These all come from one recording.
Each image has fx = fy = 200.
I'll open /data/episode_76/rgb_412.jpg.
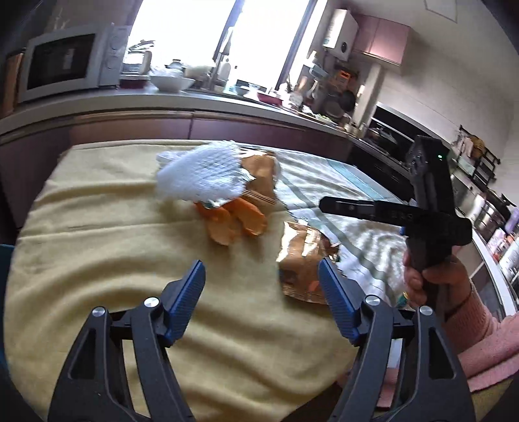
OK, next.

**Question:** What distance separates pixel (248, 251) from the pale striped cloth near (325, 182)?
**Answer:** 0.325 m

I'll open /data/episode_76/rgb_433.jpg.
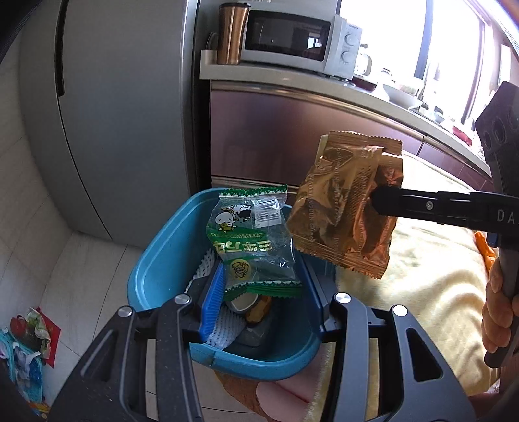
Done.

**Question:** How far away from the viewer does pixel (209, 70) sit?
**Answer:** 0.416 m

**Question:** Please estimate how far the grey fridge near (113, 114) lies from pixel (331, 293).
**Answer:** 0.626 m

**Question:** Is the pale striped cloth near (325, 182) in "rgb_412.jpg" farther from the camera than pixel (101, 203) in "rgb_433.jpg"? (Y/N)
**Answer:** N

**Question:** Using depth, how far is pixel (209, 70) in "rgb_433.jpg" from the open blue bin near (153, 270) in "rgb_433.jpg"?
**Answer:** 0.489 m

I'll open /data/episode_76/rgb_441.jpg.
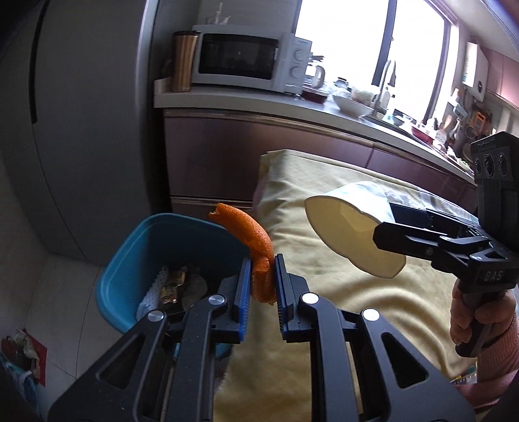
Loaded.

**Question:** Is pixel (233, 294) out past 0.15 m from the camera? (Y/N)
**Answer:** N

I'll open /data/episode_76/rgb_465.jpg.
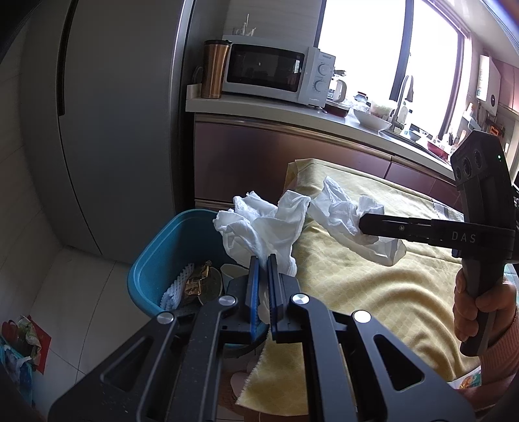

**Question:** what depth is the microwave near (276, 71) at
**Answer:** 0.615 m

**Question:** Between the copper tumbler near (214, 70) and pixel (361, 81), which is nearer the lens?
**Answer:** The copper tumbler near (214, 70)

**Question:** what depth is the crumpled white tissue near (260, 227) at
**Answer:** 0.129 m

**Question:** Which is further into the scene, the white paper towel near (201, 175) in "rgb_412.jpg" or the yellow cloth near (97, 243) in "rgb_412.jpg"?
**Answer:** The white paper towel

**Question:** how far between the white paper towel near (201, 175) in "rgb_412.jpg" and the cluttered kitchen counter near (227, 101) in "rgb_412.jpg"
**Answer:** 0.593 m

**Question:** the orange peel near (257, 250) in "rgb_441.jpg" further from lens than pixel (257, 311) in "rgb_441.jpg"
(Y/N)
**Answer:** N

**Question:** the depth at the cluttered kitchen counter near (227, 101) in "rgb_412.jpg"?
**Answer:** 0.666 m

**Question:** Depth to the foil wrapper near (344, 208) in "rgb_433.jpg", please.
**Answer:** 0.127 m

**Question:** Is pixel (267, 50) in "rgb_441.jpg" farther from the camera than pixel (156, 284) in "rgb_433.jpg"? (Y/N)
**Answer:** Y

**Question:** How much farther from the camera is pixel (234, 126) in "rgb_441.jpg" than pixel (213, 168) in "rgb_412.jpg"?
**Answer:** 0.333 m

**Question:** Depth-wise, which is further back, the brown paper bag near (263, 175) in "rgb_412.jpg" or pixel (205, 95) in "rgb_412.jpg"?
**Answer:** Pixel (205, 95) in "rgb_412.jpg"

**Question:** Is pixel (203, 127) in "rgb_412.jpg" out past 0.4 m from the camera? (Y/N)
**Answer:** Y

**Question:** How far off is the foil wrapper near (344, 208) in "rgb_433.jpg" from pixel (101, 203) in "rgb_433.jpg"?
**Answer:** 0.897 m

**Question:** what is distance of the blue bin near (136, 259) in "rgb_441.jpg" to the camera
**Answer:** 0.257 m

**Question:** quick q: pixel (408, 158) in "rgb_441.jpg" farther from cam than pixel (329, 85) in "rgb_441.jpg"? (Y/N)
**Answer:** N

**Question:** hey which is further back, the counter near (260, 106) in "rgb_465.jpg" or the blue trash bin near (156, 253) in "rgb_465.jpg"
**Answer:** The counter

